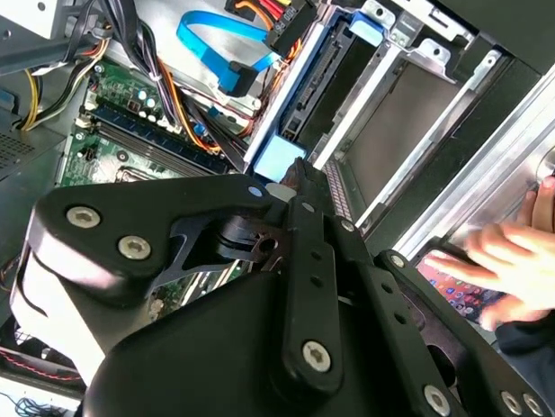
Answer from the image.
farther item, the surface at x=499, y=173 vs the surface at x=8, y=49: The surface at x=499, y=173
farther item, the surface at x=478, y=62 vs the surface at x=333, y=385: The surface at x=478, y=62
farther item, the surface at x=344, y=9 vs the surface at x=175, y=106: The surface at x=175, y=106
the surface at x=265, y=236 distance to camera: 4.5 inches
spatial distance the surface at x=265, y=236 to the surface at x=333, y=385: 2.2 inches
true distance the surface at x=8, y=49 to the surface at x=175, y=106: 4.2 inches
